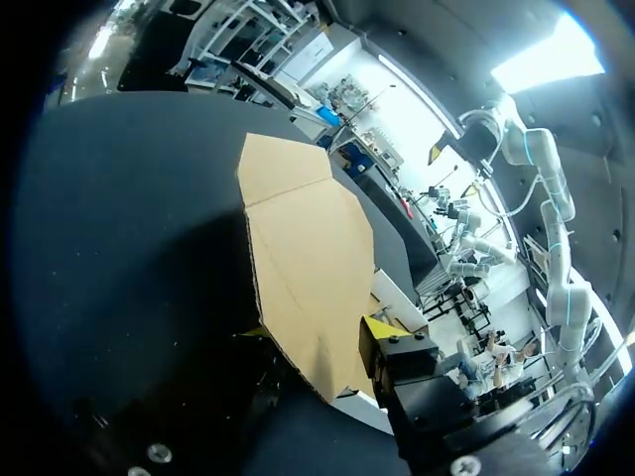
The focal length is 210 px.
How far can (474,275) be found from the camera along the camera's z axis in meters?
1.500

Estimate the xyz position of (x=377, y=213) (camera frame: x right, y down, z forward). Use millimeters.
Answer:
(169, -106, 680)

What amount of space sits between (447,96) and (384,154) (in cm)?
200.3

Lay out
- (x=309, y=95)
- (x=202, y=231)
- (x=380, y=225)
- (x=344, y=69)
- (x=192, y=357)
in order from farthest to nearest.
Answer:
(x=344, y=69) → (x=309, y=95) → (x=380, y=225) → (x=202, y=231) → (x=192, y=357)

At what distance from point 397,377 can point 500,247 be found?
1587 mm

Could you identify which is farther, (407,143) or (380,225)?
(407,143)

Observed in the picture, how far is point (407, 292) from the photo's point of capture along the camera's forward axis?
1.475 feet

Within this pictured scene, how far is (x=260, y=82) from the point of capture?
1.030 m

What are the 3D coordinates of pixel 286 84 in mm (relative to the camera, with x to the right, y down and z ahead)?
(-290, -1150, 1150)

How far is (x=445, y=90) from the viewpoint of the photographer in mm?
2871

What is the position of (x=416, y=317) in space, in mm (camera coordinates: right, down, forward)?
(152, 124, 318)

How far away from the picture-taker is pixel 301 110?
1173 millimetres

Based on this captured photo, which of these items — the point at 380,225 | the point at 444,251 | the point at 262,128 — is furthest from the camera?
the point at 444,251

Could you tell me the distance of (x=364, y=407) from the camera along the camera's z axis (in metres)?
0.137

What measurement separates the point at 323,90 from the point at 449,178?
331.4 centimetres

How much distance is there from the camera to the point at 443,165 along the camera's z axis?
3780mm

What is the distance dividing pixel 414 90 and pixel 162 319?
5034mm

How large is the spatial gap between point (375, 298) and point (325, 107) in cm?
187.5

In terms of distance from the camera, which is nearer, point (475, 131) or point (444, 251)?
point (475, 131)

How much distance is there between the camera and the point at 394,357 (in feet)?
0.227

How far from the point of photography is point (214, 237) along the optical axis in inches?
6.89

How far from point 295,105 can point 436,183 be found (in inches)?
153.83
